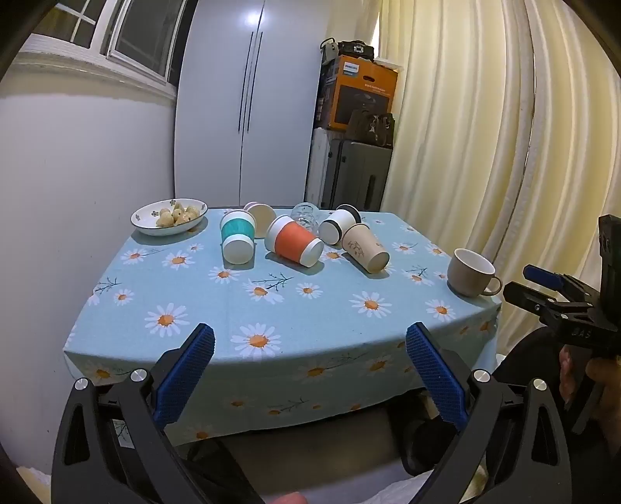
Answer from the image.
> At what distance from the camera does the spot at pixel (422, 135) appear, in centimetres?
About 114.1 cm
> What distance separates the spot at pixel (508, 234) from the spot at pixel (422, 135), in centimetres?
About 74.6 cm
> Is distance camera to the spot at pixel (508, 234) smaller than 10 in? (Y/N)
N
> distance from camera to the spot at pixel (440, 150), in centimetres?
About 107.1 cm
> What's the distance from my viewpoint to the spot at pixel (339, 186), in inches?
About 55.9 in
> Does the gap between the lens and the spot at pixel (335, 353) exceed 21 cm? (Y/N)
Y
